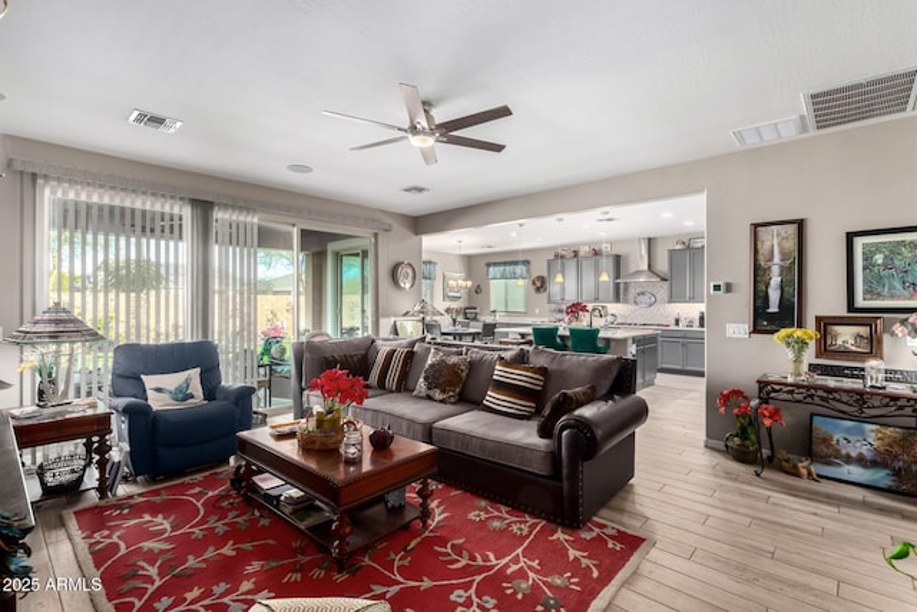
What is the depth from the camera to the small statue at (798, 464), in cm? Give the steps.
Opposite edges: (777, 452), (819, 481)
True span across the line of sight ~ 40.3 cm
Span in pixels = sqrt((819 - 777)**2 + (481 - 452)**2) = 51 px
Focal length ~ 450 px
Depth = focal length * true span / span in pixels = 450 * 40.3 / 51 = 355.6 cm
